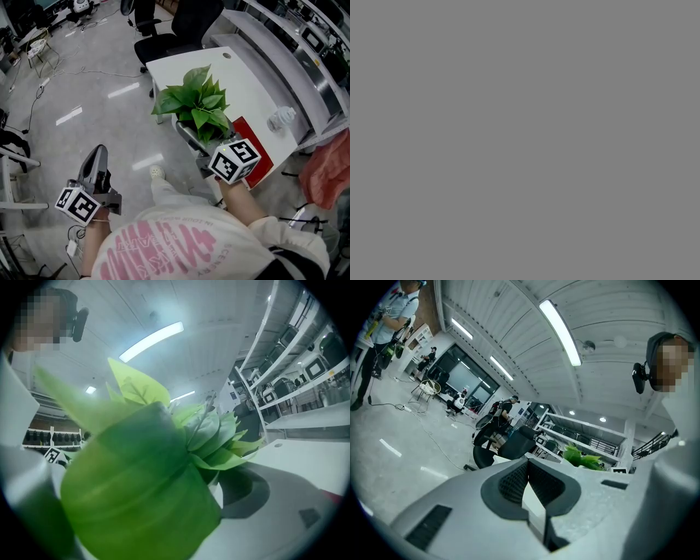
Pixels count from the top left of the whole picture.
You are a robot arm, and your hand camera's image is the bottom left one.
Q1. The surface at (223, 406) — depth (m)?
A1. 4.181 m.

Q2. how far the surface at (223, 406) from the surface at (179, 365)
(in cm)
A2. 343.3 cm.

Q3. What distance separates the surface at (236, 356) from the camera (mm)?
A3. 1830 mm.

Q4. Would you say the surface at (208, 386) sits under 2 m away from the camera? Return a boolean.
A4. False

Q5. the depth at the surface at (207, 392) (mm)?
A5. 4430 mm.

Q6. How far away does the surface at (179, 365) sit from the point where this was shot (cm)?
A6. 211.9 cm.

